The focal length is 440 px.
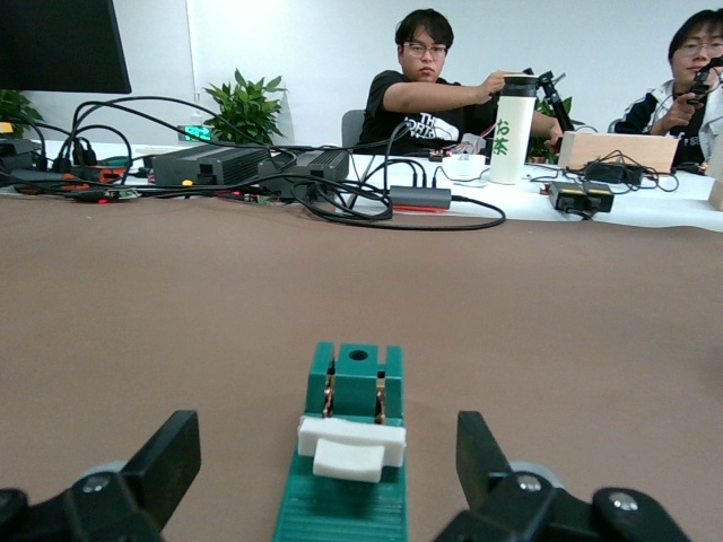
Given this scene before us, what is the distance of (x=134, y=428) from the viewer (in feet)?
0.72

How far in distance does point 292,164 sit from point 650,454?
59.4cm

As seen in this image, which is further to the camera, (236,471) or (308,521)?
(236,471)

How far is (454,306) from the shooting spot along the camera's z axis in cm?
36.0

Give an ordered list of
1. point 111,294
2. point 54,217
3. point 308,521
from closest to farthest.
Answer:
point 308,521
point 111,294
point 54,217

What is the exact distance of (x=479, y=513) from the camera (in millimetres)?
89

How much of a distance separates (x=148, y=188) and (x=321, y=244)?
0.34m

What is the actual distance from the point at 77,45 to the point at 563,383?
873 millimetres

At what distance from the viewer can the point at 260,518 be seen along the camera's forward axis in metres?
0.18

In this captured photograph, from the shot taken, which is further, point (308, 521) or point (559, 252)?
point (559, 252)

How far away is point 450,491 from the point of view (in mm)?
191

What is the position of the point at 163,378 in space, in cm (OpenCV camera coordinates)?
(-12.0, 6.1, 25.9)

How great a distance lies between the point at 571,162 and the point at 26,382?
1209 millimetres

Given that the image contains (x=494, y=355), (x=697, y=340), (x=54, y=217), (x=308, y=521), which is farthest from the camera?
(x=54, y=217)

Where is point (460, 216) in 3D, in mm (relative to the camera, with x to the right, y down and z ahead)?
(135, -85, 620)

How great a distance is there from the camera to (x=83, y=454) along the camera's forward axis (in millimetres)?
203

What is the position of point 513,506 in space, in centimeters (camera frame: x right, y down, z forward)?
(3.3, 5.2, 9.7)

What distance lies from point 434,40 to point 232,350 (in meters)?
1.65

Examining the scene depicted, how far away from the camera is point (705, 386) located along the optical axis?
0.27 meters

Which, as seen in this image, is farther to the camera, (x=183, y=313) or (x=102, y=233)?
(x=102, y=233)

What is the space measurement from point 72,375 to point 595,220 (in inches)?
27.35

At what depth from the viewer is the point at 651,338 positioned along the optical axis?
32.3 centimetres

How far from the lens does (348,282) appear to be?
15.60 inches
